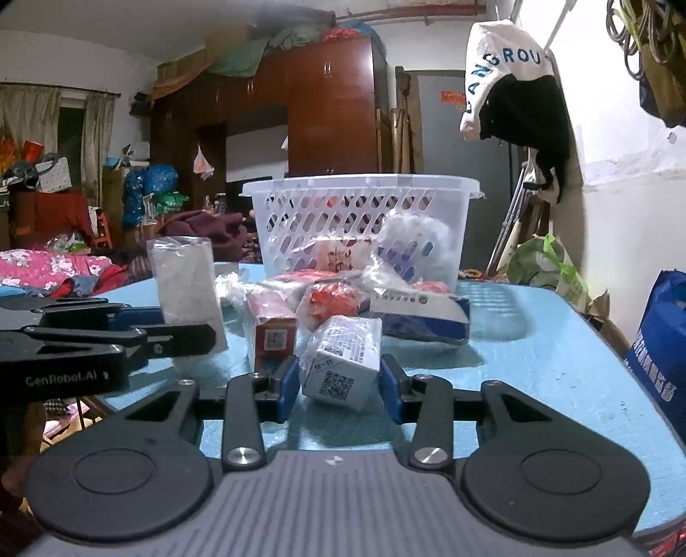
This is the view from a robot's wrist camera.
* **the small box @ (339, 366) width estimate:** 0.03m
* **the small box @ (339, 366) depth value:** 0.12m
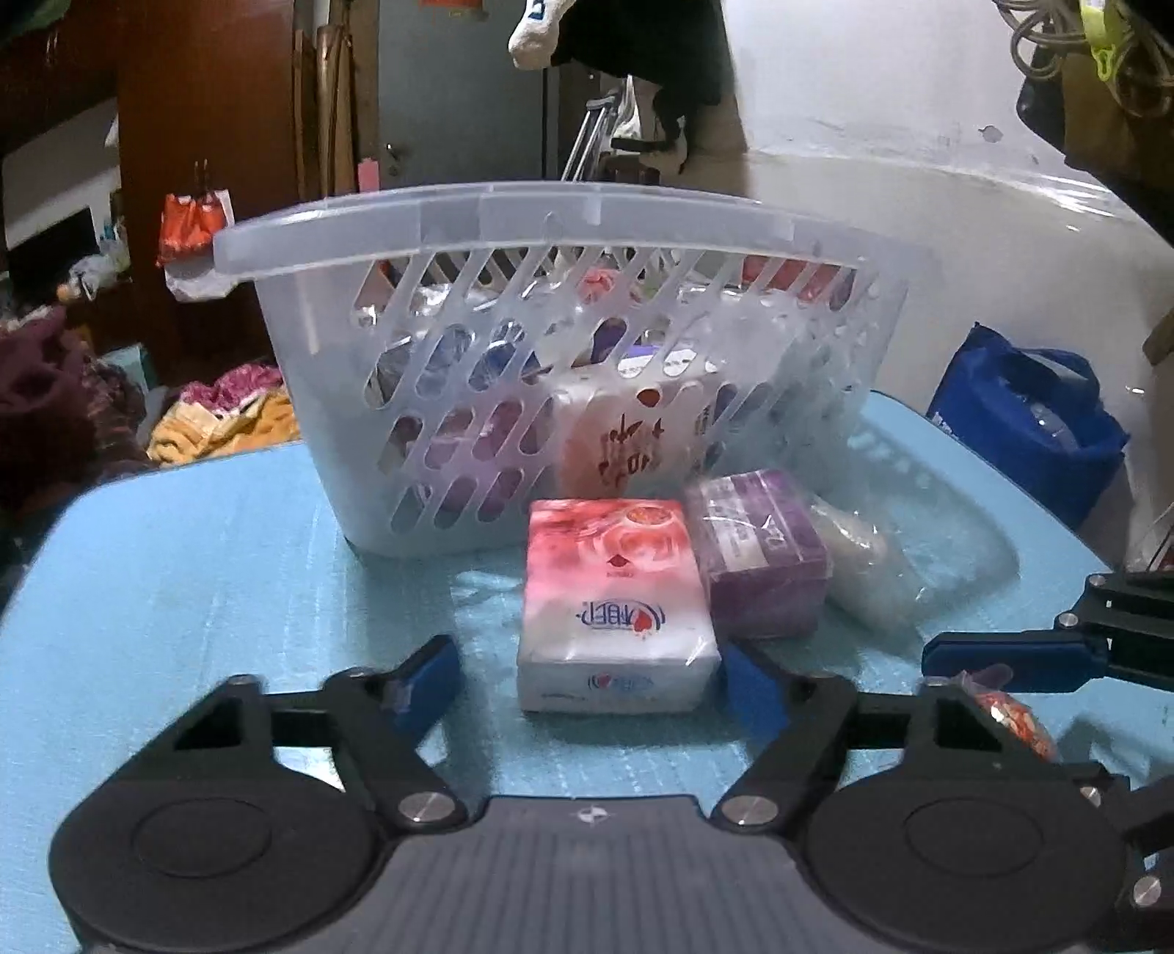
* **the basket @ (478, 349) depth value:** 0.16m
